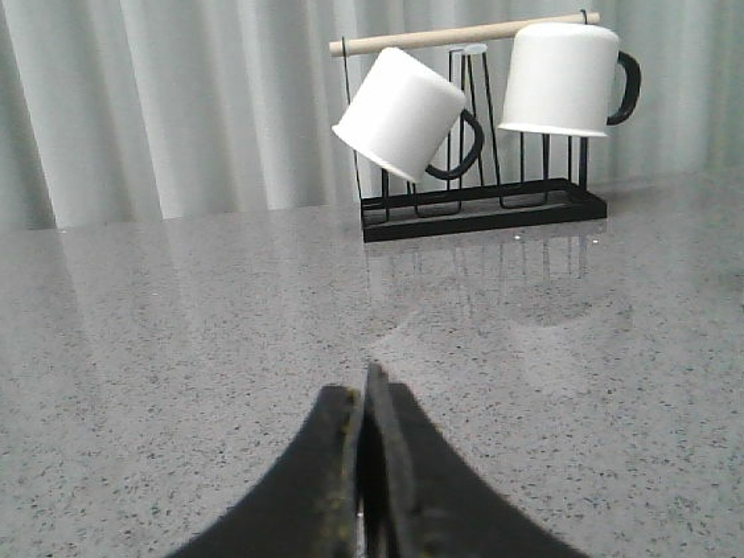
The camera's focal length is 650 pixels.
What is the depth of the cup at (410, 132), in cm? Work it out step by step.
Actual size ≈ 8.7 cm
Endpoints: (386, 169), (445, 80)
Size in pixels = √((445 - 386)² + (169 - 80)²) = 107 px
Depth = focal length × actual size / size in pixels = 650 × 8.7 / 107 = 52.9 cm
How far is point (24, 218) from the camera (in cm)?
81.3
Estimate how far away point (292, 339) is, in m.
0.416
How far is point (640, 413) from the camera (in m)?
0.299
